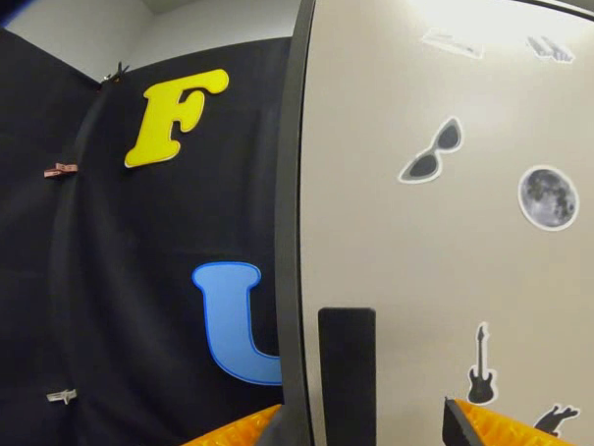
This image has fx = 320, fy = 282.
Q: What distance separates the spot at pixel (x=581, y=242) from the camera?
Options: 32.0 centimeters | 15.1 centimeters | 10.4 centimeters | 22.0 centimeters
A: 15.1 centimeters
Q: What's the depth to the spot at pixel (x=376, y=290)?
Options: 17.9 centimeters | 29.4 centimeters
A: 17.9 centimeters
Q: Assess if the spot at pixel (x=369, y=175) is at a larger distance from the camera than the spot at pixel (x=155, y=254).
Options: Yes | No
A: No
